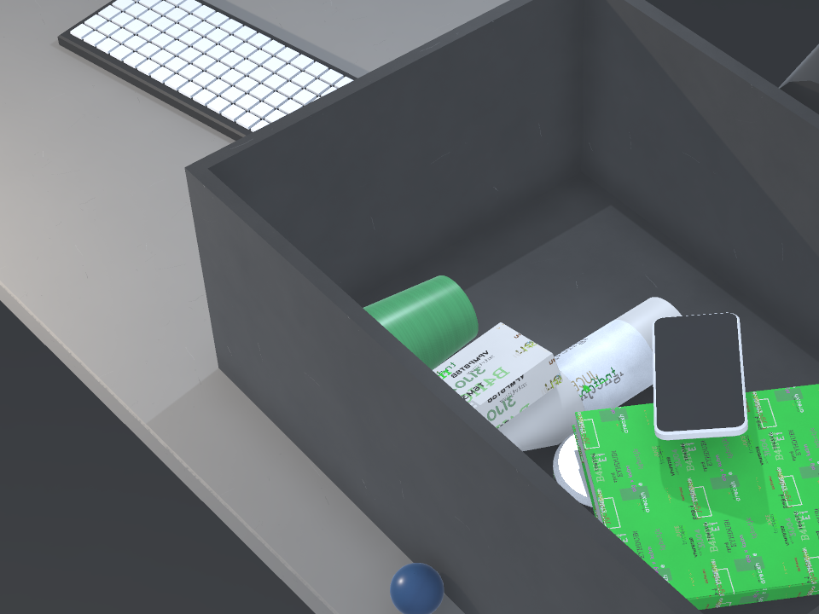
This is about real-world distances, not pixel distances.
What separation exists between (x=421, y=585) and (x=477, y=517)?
0.103 metres

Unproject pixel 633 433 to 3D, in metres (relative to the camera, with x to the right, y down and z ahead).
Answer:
(0.168, 0.095, 1.506)

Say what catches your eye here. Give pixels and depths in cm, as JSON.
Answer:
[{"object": "ball", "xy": [416, 589], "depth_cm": 144.8}, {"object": "box", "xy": [501, 373], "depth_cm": 152.5}]

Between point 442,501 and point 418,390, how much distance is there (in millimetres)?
101

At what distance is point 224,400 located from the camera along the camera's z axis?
1.639m

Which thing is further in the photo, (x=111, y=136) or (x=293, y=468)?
(x=111, y=136)

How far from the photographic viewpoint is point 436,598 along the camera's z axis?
145.4 cm

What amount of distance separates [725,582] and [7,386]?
142.7 cm

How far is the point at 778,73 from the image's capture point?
3026 mm

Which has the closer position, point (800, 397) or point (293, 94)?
point (800, 397)

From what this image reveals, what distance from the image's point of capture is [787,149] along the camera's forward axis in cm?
154.9

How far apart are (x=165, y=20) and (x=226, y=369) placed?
0.480 meters

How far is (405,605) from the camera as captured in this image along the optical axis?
4.763 ft

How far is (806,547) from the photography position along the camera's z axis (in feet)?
4.778

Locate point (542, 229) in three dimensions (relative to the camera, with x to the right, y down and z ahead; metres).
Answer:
(0.116, -0.068, 1.761)

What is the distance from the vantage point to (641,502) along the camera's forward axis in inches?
57.93

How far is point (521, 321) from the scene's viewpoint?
5.519 ft

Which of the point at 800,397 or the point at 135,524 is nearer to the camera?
the point at 800,397
